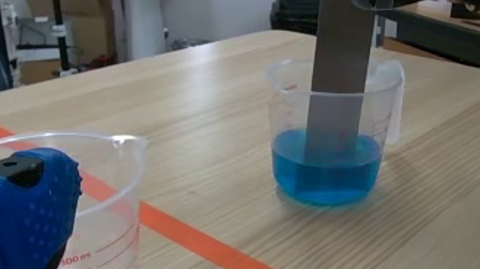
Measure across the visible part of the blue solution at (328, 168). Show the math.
Actual size ≈ 7.2 cm
Opposite edges: (273, 163), (377, 173)
Apparent size = √((377 − 273)² + (173 − 163)²) = 104 px
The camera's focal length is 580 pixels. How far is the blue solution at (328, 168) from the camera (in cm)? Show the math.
Distance = focal length × actual size ÷ apparent size = 580 × 7.2 ÷ 104 = 40.2 cm
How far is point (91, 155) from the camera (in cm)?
27.7
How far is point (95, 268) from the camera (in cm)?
23.5
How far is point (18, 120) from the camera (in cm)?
54.2
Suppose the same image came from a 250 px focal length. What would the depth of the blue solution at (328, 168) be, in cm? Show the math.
Distance = focal length × actual size ÷ apparent size = 250 × 7.2 ÷ 104 = 17.3 cm
